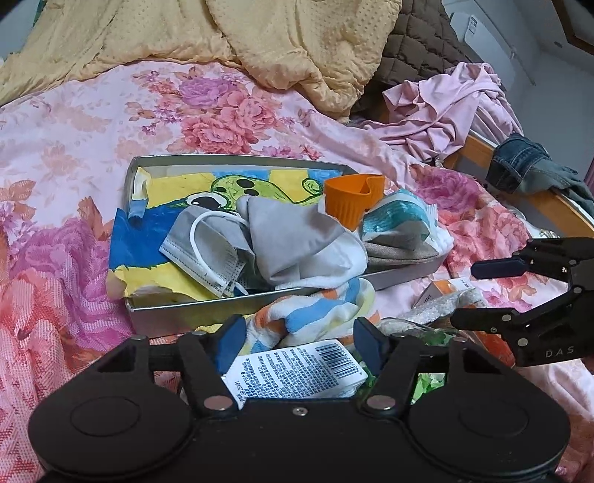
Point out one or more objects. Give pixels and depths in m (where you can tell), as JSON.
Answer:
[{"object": "bed", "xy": [74, 123]}, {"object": "white barcode label", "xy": [297, 372], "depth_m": 0.148}, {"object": "grey sock", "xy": [297, 242], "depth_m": 0.195}, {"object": "striped towel", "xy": [316, 316], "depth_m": 0.170}]

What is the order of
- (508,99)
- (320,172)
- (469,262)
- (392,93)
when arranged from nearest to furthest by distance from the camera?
1. (469,262)
2. (320,172)
3. (392,93)
4. (508,99)

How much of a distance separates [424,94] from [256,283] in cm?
68.3

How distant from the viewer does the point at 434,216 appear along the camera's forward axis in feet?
0.821

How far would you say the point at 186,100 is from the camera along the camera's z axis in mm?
474

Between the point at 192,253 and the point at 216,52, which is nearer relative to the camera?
the point at 192,253

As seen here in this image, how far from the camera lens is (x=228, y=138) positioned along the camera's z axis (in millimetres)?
474

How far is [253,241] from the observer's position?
205 millimetres

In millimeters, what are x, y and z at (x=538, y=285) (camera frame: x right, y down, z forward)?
(380, 46, 321)

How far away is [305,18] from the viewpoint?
674 mm

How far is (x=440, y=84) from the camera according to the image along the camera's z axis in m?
0.579

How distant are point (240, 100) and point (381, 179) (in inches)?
16.42

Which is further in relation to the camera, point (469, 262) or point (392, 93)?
point (392, 93)

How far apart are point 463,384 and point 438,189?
1.582 ft

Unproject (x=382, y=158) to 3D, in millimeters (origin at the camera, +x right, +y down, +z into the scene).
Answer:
(166, -198, 522)

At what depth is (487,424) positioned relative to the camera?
0.142ft

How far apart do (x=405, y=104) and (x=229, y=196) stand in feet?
1.863

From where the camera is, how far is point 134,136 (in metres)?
0.357
